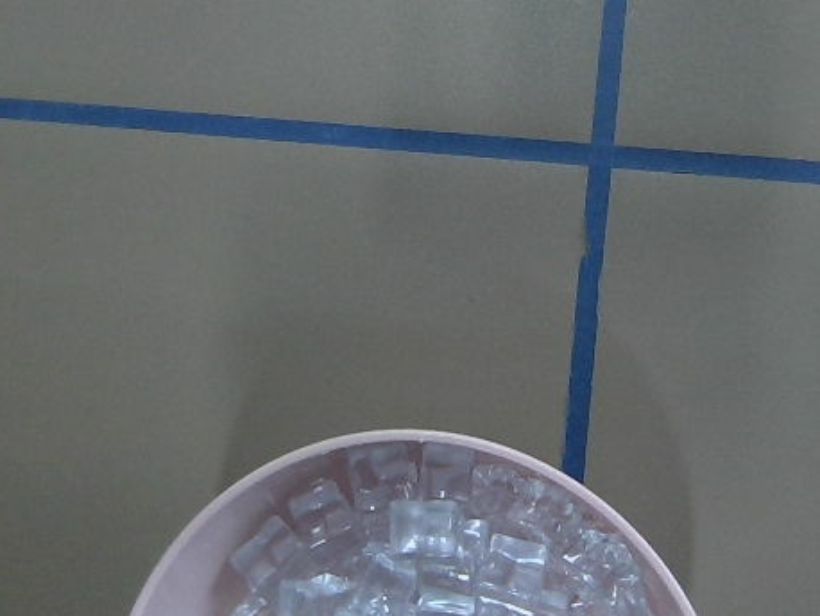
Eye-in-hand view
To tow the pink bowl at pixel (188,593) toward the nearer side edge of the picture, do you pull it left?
yes

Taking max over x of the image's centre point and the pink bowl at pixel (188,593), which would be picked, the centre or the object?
the centre

